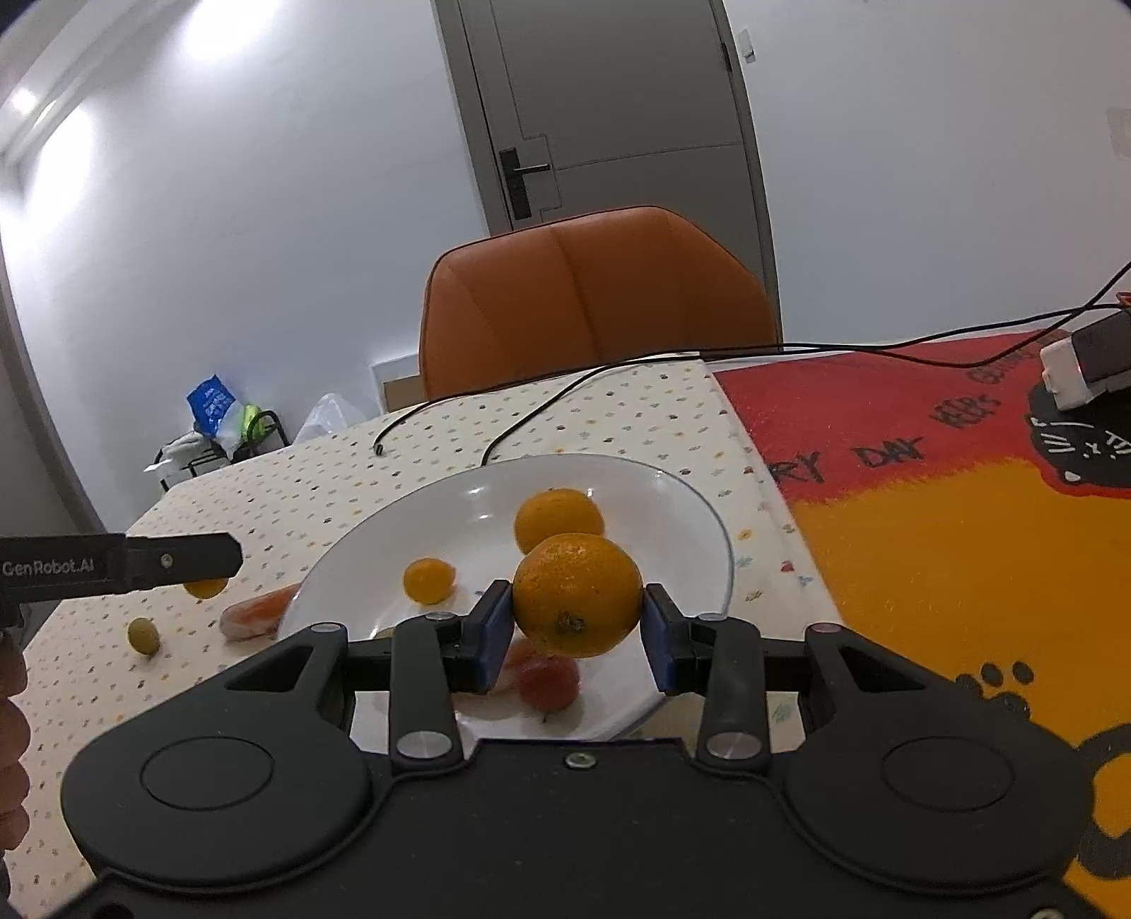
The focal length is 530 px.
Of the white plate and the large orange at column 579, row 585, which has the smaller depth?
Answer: the large orange
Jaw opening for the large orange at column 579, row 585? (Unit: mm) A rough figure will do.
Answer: ~32 mm
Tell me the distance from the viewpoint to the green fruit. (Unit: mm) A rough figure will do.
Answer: ~262 mm
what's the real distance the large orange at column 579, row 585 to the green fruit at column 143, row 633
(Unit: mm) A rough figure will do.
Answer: ~347 mm
